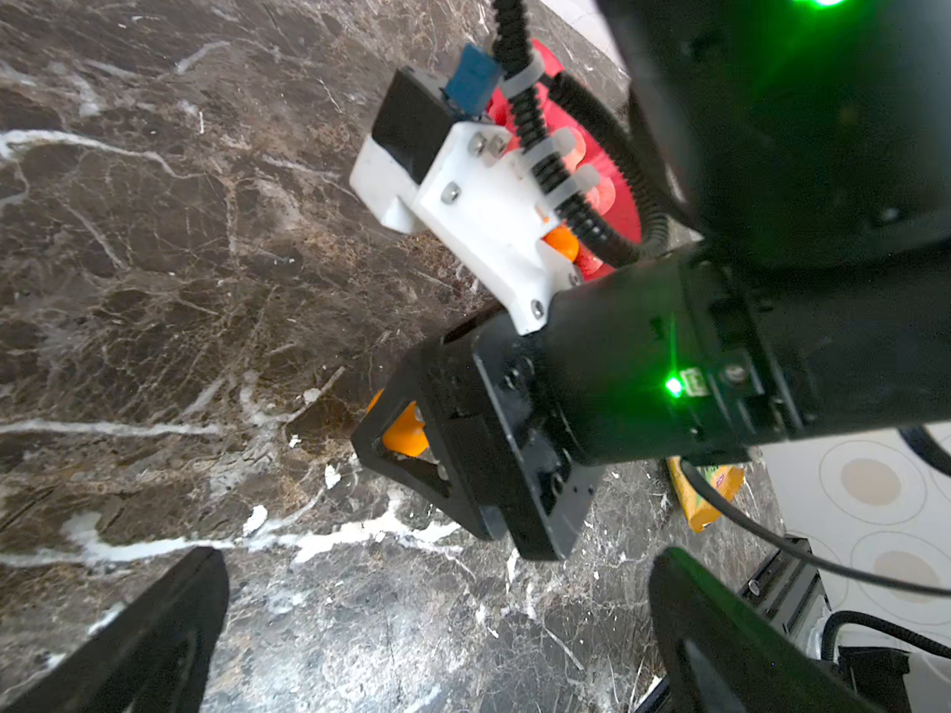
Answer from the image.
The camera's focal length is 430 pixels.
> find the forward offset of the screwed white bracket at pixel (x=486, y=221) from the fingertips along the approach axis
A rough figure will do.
9 cm
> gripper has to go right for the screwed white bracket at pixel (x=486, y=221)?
yes
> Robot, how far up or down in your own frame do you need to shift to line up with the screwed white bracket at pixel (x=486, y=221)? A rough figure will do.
up: 5 cm
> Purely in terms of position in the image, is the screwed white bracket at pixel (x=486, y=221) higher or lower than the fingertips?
higher
